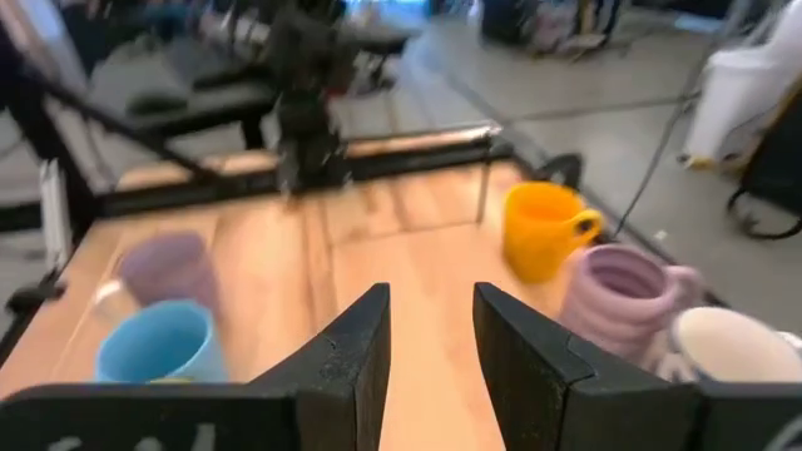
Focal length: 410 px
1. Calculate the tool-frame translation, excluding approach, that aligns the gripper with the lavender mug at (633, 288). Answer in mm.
right by 218 millimetres and down by 138 millimetres
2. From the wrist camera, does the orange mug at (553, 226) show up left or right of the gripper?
right
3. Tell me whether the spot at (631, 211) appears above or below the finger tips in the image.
above
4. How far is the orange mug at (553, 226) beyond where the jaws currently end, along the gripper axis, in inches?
approximately 12.8 inches
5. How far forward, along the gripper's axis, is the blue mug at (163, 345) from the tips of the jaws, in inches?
approximately 8.4 inches
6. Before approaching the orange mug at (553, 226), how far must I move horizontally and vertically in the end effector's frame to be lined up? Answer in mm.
right by 161 millimetres and down by 101 millimetres
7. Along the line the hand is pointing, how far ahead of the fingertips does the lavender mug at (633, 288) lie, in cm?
approximately 25.2 centimetres
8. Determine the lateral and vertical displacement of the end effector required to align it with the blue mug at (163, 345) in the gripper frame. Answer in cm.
left by 22.7 centimetres and down by 17.7 centimetres
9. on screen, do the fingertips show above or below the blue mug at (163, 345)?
above
